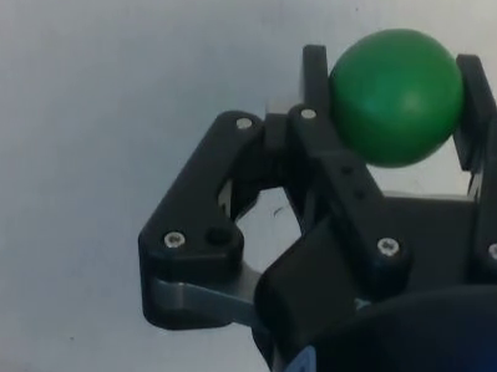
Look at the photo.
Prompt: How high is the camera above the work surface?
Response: 34.2 cm

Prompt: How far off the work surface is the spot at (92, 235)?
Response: 0.0 cm

